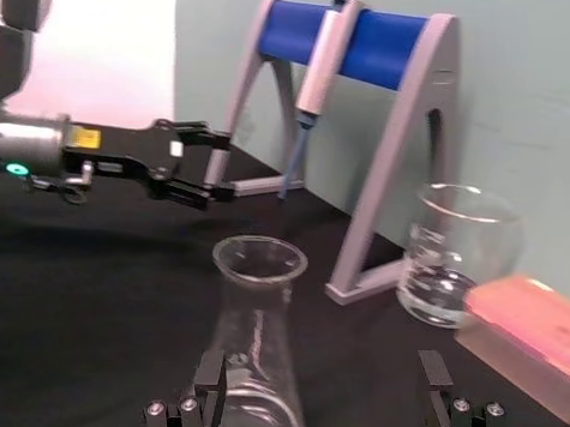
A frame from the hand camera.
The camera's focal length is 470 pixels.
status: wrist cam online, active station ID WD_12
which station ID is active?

Station WD_12

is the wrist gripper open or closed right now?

It's open, with its two fingers apart at the bottom of the frame.

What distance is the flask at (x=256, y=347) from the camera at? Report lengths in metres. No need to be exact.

0.23m.

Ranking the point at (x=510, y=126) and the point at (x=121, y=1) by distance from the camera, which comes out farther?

The point at (x=121, y=1).

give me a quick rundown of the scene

A dark tabletop holds a conical glass flask, a clear glass beaker and a pinkish box near the right edge. Behind them a pipette hangs on a grey and blue stand against a pale wall. Another robot arm with a black gripper reaches in from the left.

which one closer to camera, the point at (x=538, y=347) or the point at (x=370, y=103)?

The point at (x=538, y=347).

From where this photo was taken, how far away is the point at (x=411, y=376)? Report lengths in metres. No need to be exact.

0.38m.

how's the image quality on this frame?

It's a bit soft and grainy, with a blown-out bright patch at the upper left.

